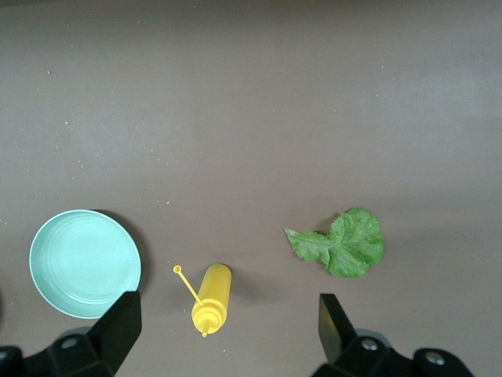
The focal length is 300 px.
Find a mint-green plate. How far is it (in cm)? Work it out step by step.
Location: (84, 257)
Endpoints: (41, 293), (124, 230)
Size in pixels = √((124 - 41)² + (293 - 230)²) = 104 px
True size ≈ 19.1 cm
Distance = focal length × true size / size in pixels = 300 × 19.1 / 104 = 55.1 cm
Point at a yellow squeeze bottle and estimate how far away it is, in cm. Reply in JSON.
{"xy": [209, 309], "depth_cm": 39.9}
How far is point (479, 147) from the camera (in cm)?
50.5
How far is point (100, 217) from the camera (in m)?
0.530
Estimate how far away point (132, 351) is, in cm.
57.4
